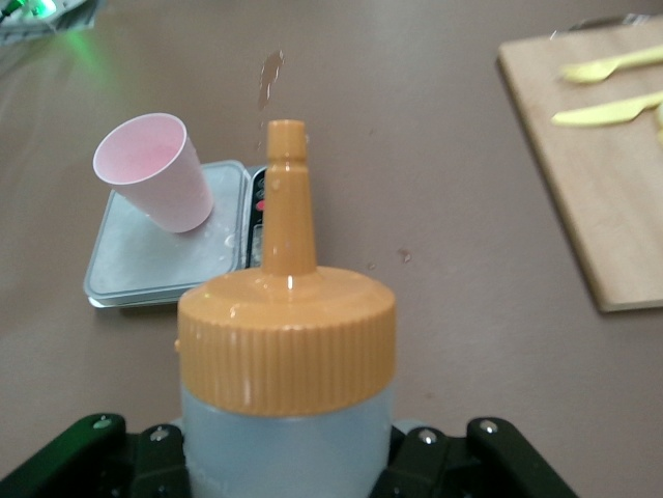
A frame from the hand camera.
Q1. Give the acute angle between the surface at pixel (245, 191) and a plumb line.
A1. 54°

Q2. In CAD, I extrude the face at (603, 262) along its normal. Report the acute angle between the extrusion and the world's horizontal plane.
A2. 90°

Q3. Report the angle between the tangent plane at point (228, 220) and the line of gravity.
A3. 77°

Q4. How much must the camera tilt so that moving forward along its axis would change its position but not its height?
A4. 58°

